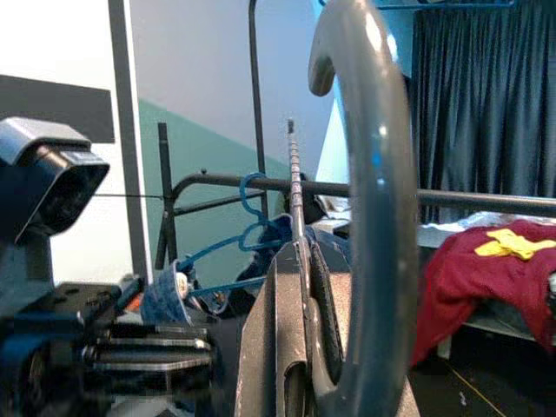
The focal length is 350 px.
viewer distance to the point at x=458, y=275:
1200 mm
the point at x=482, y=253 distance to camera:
1280 mm
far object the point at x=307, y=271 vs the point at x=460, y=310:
the point at x=460, y=310
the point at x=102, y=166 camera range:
182 mm
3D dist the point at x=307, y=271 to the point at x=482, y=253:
1418 mm
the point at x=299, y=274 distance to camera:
82 mm
